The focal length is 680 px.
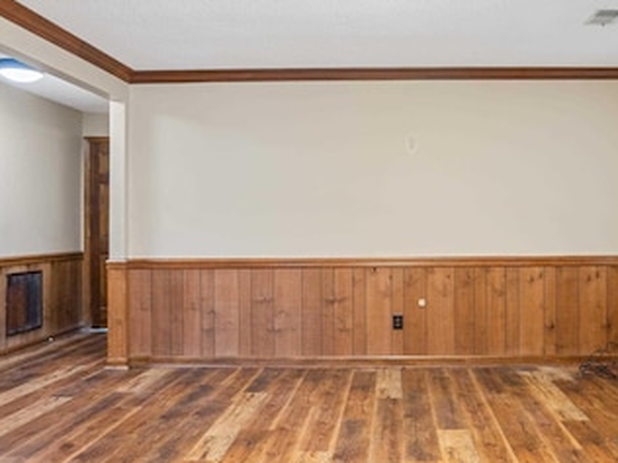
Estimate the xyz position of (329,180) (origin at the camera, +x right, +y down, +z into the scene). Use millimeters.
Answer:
(186, -409, 5592)

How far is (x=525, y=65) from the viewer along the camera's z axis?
205 inches

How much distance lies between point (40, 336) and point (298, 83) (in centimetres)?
358

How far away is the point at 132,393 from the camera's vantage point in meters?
4.75

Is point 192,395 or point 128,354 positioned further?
point 128,354

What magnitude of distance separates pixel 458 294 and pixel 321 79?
6.72 ft

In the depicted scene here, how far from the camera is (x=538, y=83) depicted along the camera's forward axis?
5.35m

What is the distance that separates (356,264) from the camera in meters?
5.52

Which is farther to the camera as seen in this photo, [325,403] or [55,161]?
[55,161]

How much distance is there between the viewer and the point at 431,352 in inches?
211

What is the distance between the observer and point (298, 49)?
4.95 metres

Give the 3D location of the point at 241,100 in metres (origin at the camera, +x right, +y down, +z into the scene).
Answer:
(-0.52, -1.05, 5.70)

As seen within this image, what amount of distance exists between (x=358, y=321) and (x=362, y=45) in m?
2.14

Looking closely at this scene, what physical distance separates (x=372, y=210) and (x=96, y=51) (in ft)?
7.56

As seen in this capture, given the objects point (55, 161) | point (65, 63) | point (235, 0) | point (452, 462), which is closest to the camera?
point (452, 462)

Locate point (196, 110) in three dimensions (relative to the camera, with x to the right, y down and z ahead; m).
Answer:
(-0.88, -0.97, 5.77)

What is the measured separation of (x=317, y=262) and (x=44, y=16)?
2526 mm

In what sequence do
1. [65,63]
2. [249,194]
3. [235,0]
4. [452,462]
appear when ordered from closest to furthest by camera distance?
[452,462] < [235,0] < [65,63] < [249,194]

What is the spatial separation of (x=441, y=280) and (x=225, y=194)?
1.89 meters

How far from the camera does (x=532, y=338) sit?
5.26 metres

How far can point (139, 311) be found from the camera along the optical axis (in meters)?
5.80

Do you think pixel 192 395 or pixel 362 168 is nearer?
pixel 192 395

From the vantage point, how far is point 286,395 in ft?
14.9
